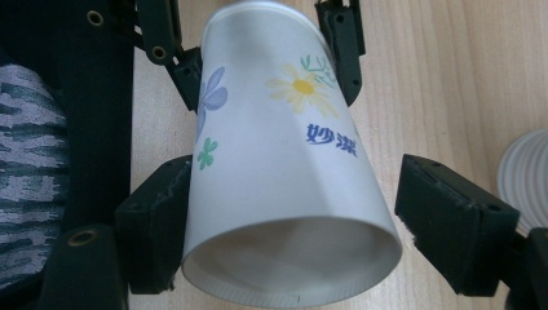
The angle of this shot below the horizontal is 83°.
